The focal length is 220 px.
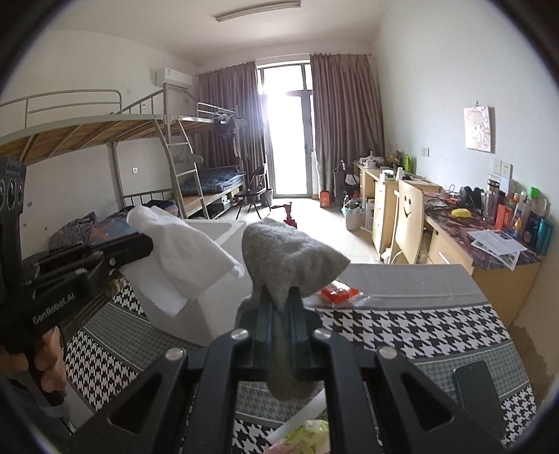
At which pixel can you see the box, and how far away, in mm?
(224,305), 321 mm

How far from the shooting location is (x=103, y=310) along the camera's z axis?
1.222 feet

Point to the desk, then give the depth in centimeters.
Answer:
(401, 290), 40.6 centimeters

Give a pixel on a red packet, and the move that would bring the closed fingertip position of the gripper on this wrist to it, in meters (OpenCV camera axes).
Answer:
[339, 291], offset (0.112, 0.066, 0.263)

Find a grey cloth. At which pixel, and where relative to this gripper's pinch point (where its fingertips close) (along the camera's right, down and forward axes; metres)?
(289, 265), offset (0.004, -0.022, -0.018)

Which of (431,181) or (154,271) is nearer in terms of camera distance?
(154,271)

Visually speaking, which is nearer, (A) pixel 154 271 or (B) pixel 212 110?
(A) pixel 154 271

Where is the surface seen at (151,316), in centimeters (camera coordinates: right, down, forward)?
(-24.1, 14.7, 32.9)

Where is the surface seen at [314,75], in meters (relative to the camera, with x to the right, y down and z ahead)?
(0.595, -2.799, 2.863)

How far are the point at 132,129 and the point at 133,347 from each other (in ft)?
7.203

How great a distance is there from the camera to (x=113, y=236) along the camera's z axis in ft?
3.611

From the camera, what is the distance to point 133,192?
2331 mm

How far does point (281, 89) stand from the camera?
3235mm

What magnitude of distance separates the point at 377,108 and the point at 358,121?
43.8 cm

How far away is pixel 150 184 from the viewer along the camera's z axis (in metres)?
2.643

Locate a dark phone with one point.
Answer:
(480, 394)

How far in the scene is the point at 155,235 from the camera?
0.500 feet

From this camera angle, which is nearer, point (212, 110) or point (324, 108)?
point (212, 110)

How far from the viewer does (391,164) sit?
241.9 centimetres

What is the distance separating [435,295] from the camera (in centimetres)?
36.5

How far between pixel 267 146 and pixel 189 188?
1.585 m

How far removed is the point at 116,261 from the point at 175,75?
3.919m
